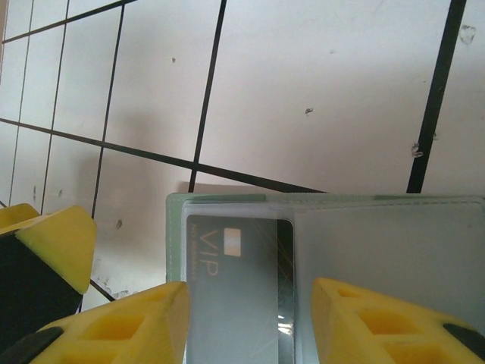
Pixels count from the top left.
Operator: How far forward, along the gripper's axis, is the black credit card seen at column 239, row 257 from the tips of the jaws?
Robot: 0.8 inches.
